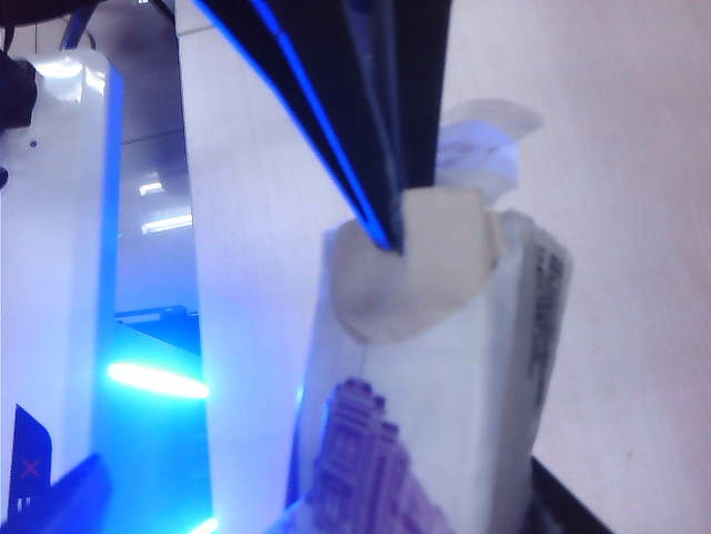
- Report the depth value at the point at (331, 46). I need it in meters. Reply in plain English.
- About 0.073m from the camera.
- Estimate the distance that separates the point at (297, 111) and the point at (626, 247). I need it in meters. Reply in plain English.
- Straight line: 0.274m.
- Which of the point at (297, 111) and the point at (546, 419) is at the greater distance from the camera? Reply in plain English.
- Farther: the point at (546, 419)
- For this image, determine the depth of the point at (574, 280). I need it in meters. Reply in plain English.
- It's roughly 0.303m from the lens.
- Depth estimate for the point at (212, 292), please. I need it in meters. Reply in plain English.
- Close to 0.332m.
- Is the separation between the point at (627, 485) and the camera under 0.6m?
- Yes.
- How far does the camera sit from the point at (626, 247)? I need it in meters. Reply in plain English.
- 0.303m.
